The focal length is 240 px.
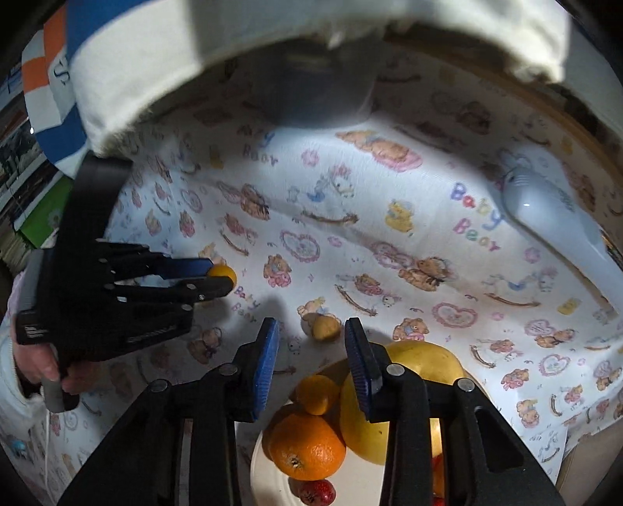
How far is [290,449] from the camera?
0.107 metres

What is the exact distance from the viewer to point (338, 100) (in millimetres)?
114

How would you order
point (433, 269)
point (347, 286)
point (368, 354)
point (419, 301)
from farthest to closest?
point (347, 286) > point (419, 301) > point (433, 269) > point (368, 354)

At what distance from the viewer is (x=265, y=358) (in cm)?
8.5

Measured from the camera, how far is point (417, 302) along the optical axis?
163mm

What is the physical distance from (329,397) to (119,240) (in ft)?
1.137

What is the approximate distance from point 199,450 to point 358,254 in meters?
0.144

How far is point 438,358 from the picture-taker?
0.113 meters

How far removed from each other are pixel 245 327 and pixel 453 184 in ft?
0.630

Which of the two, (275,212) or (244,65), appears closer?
(275,212)

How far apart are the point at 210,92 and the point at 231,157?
0.135 metres

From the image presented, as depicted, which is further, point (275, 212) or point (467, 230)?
point (275, 212)

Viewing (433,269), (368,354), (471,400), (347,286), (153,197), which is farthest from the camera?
(153,197)

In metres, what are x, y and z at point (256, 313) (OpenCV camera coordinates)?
(-0.051, 0.047, 0.212)

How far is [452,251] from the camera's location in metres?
0.114

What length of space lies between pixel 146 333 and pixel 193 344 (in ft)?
0.318

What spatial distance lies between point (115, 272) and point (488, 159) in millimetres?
284

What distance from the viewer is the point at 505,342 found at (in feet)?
0.452

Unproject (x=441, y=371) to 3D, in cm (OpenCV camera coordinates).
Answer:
(7.1, 5.9, 10.6)

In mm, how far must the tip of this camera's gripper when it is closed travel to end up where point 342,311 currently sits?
80

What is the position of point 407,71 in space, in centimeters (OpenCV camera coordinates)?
(8.2, -16.2, 14.2)

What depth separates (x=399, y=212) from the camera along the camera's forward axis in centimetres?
11.6

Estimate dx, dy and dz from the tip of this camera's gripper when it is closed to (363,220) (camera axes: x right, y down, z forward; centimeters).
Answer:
(2.8, -6.0, 0.2)

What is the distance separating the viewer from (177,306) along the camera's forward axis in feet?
0.430

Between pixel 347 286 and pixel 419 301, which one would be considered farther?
pixel 347 286

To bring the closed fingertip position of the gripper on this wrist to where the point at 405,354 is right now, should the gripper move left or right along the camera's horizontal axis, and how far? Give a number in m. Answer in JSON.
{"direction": "right", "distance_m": 0.051}

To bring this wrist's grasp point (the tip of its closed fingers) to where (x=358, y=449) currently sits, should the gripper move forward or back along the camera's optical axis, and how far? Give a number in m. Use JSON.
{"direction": "back", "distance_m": 0.027}
